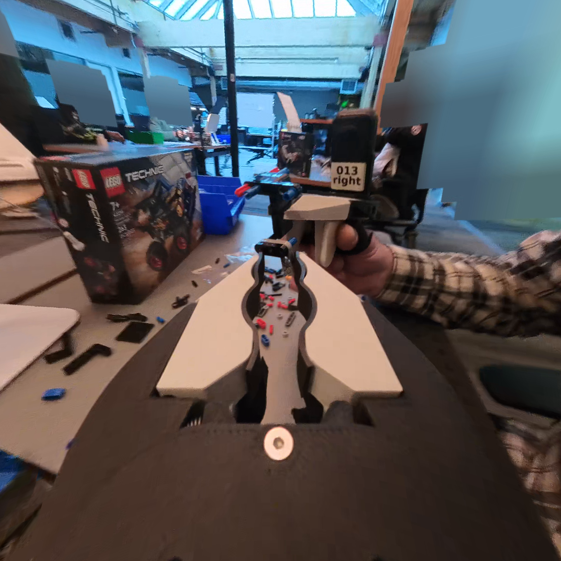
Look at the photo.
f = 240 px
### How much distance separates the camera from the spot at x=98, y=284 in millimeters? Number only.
329

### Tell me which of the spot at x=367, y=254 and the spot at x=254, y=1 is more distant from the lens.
spot at x=254, y=1

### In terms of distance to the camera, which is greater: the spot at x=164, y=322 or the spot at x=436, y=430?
spot at x=164, y=322

